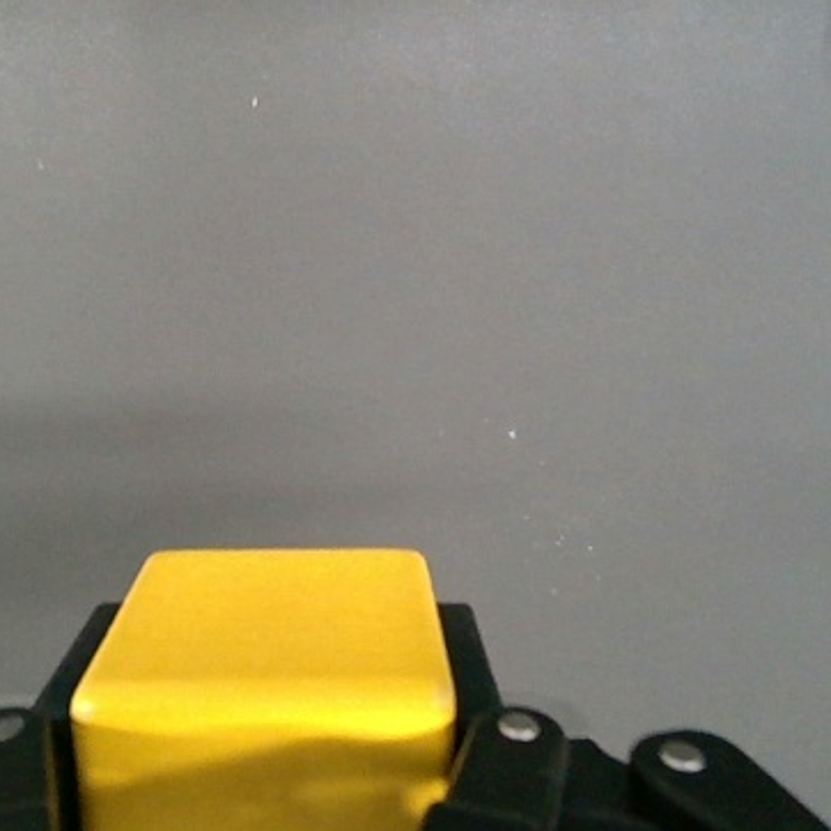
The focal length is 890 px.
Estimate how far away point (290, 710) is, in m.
0.12
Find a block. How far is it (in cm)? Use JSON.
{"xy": [265, 666], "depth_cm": 12.0}
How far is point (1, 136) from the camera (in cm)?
47.8
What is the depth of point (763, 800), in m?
0.10
